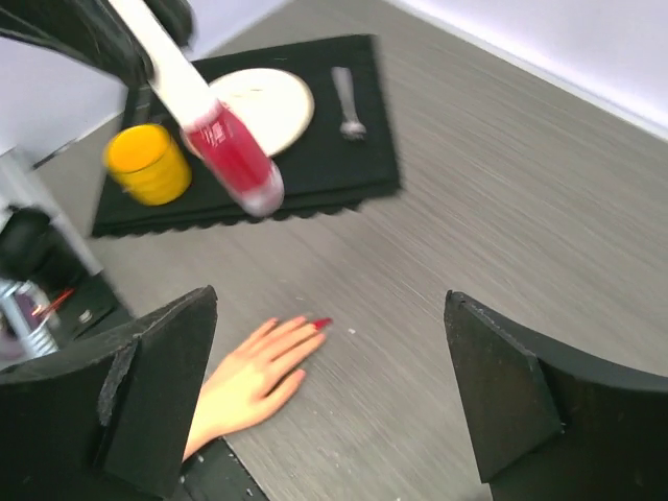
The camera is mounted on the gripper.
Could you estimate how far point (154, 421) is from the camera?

10.1 centimetres.

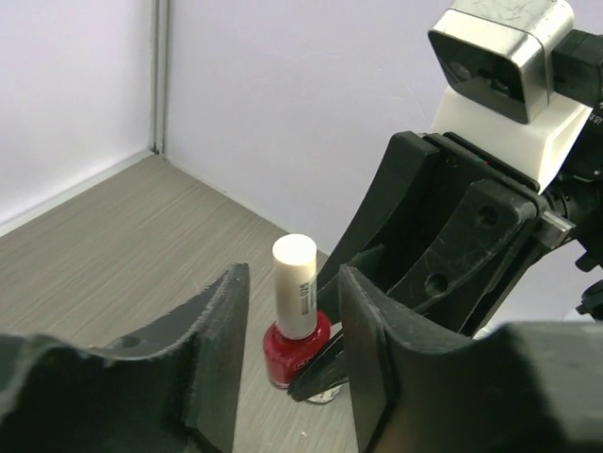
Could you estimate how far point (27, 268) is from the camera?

60.3 centimetres.

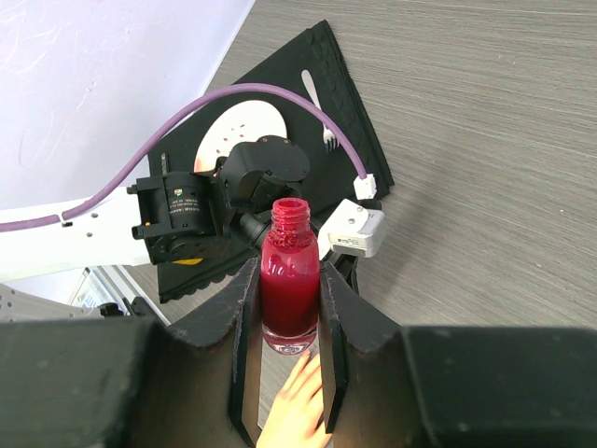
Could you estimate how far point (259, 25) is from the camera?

73.9 centimetres.

